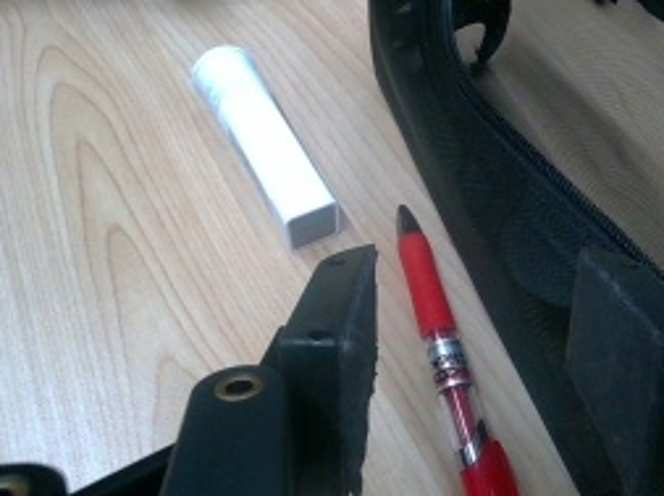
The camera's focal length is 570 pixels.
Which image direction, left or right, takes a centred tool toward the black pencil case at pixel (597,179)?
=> Right
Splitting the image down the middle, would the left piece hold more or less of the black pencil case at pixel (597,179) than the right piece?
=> Less
